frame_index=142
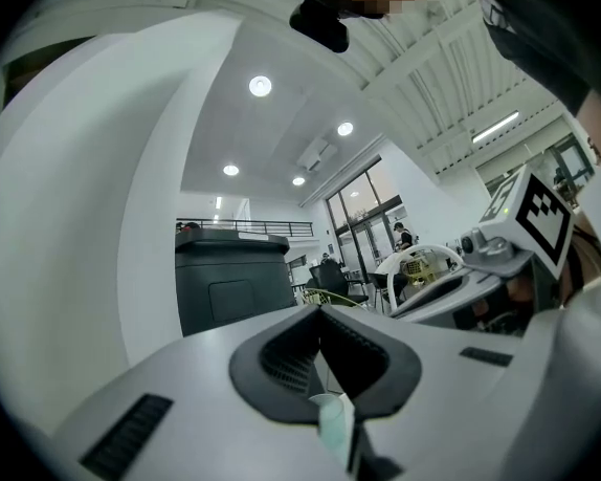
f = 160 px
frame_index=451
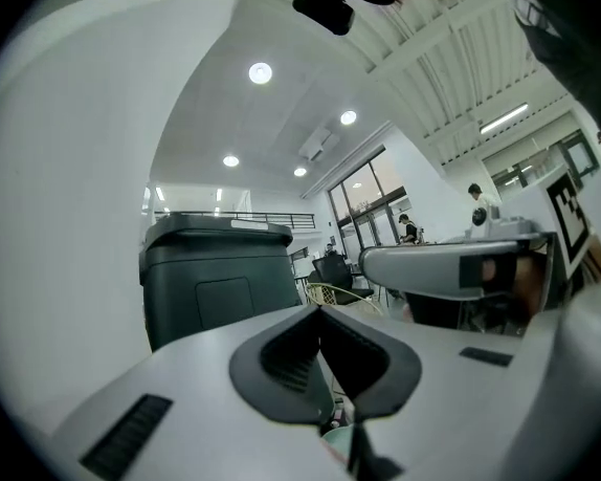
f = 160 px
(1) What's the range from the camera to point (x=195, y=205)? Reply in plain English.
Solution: 5.19m.
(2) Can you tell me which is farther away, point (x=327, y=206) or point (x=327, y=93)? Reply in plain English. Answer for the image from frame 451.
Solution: Point (x=327, y=206) is further.
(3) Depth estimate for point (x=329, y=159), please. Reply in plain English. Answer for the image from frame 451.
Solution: 5.63m from the camera.
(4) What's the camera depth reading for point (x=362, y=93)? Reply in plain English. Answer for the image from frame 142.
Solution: It's 1.20m away.
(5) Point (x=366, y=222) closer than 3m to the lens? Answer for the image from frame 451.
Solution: no
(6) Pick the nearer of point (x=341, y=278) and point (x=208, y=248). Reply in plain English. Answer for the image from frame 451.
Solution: Should be point (x=208, y=248).
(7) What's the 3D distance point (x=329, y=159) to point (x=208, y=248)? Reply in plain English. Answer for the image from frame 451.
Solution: They're about 6.25m apart.
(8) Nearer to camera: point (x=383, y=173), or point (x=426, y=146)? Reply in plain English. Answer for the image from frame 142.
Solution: Point (x=426, y=146), it seems.
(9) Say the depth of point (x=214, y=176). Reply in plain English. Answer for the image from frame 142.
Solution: About 5.06m from the camera.
